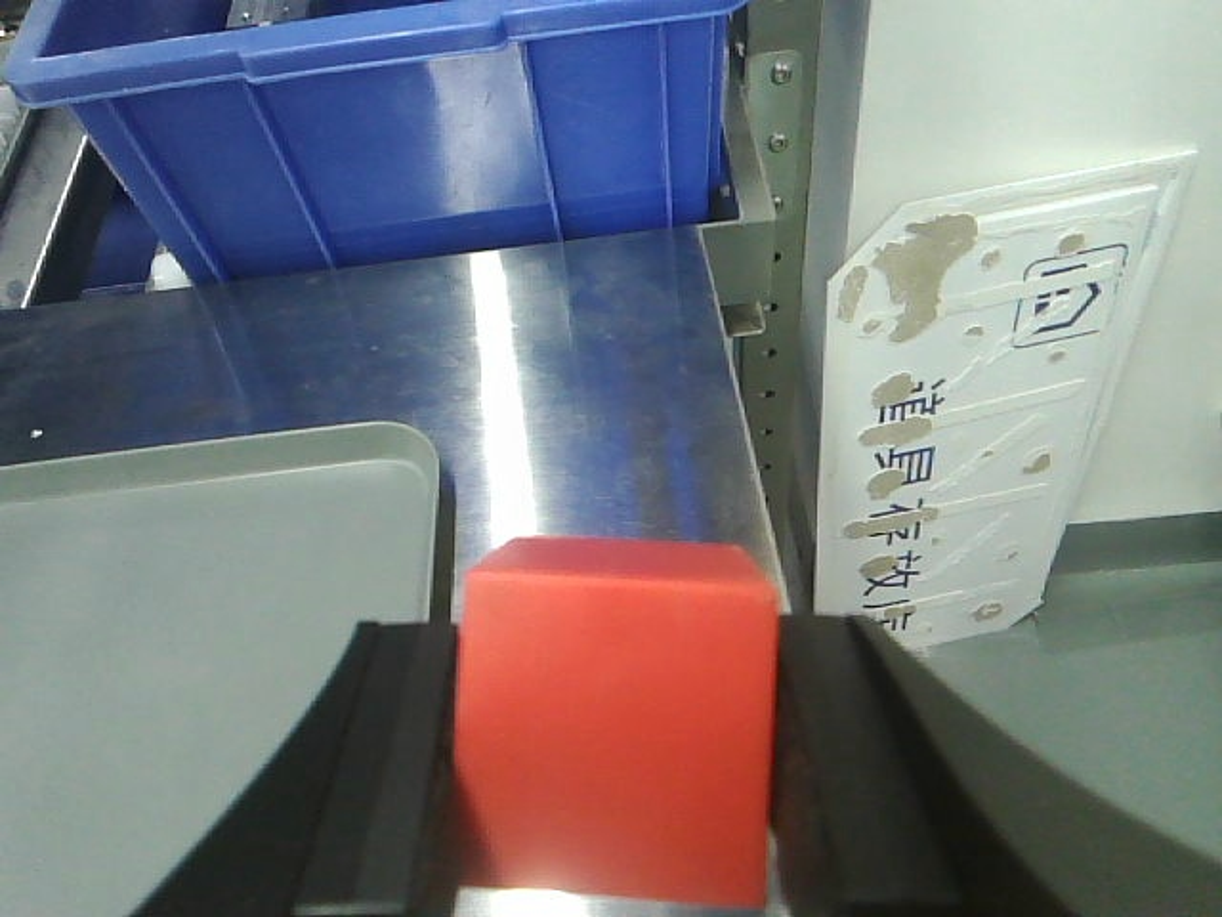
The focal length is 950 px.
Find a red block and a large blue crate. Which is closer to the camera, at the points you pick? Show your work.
Red block: at (611, 669), depth ~ 9.6 cm
Large blue crate: at (380, 136), depth ~ 48.7 cm
Comparison: 9.6 < 48.7
Closer to the camera: red block
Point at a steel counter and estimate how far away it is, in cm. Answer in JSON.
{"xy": [575, 365], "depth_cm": 46.4}
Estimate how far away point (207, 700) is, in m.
0.355
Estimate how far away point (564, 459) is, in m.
0.421
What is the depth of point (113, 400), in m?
0.478
